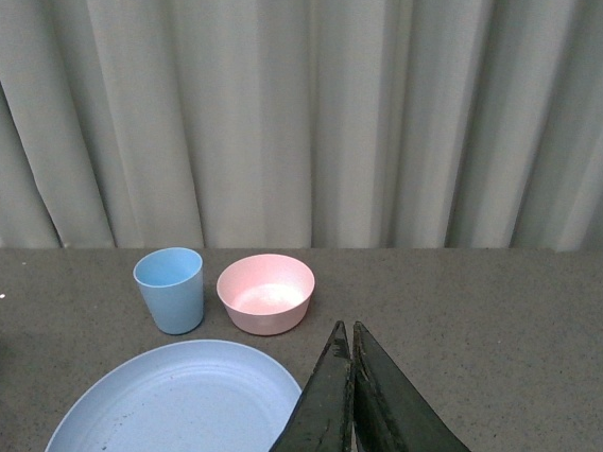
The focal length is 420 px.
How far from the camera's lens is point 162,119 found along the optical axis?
0.568 meters

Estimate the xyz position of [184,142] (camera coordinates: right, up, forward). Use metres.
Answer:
(-0.165, 0.117, 0.599)

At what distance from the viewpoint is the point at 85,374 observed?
0.458 m

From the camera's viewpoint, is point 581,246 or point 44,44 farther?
point 581,246

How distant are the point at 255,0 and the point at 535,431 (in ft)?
1.782

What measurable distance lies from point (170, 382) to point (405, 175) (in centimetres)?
43.8

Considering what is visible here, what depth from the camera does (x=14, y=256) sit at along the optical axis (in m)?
0.666

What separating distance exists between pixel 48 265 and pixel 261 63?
44.2 centimetres

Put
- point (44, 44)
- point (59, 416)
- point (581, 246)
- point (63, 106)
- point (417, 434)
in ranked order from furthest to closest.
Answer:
point (581, 246) → point (63, 106) → point (44, 44) → point (59, 416) → point (417, 434)

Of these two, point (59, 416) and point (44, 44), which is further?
point (44, 44)

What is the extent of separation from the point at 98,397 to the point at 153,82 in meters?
0.376

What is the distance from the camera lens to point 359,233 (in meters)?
0.678

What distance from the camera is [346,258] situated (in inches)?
25.77

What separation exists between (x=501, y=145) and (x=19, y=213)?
728 mm

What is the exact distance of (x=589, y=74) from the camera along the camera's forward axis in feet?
1.851

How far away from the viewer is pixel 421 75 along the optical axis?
0.574 m

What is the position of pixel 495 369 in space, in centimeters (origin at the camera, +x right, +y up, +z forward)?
(21.2, -15.8, 45.5)

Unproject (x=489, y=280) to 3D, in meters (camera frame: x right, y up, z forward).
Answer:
(0.270, -0.078, 0.600)

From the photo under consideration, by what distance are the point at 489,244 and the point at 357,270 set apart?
0.770 feet

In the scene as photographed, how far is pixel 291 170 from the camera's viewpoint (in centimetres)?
62.1

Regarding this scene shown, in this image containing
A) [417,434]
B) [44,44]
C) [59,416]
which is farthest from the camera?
[44,44]

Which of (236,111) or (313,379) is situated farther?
(236,111)

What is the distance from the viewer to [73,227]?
2.159 feet
